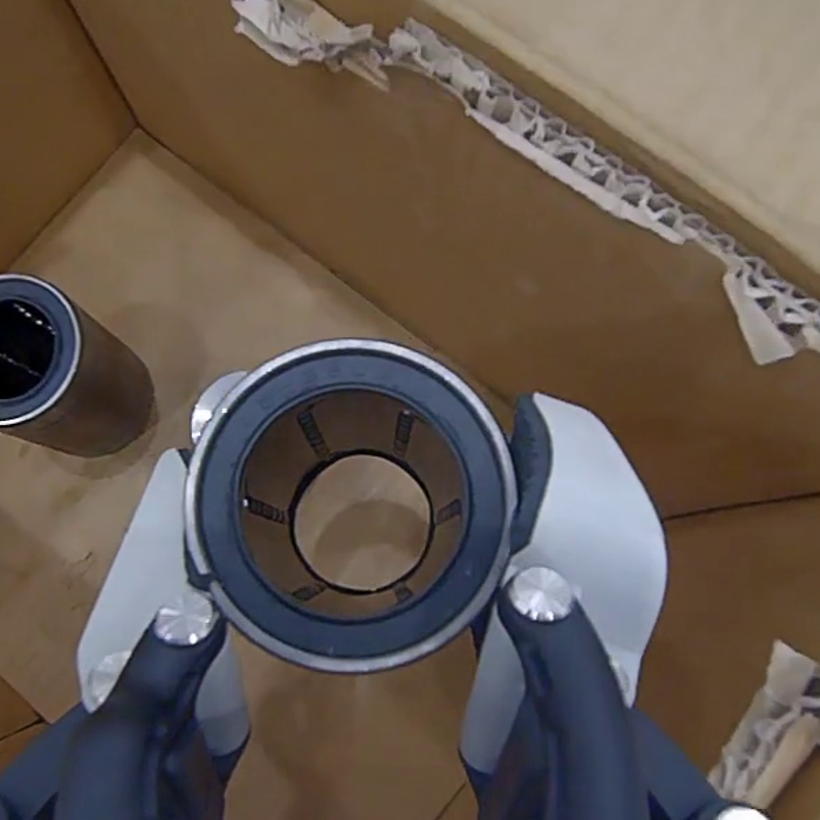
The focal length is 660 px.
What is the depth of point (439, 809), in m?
0.244
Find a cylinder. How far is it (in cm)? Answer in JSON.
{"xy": [13, 357], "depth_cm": 22.7}
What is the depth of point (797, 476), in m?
0.161
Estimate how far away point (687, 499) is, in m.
0.223
